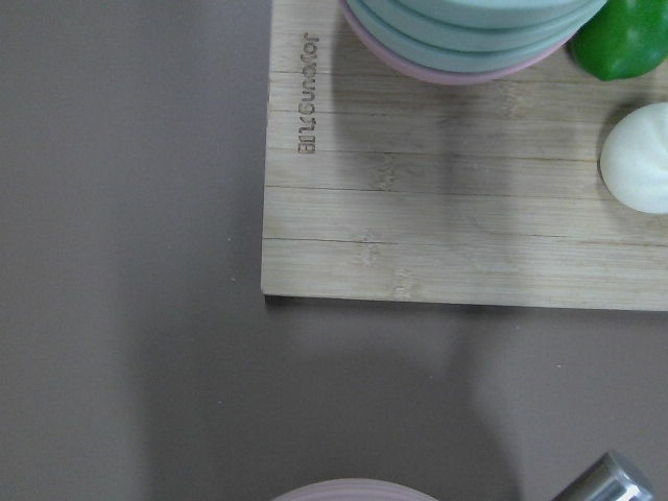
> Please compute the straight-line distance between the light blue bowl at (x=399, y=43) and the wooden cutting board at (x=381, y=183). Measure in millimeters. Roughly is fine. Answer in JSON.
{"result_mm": 89}
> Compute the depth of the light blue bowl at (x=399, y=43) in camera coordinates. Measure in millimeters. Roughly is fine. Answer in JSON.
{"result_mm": 212}
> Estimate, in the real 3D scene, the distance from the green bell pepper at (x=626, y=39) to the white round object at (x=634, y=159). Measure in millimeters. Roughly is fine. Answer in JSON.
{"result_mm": 61}
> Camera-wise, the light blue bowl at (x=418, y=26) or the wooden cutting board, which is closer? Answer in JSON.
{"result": "light blue bowl"}
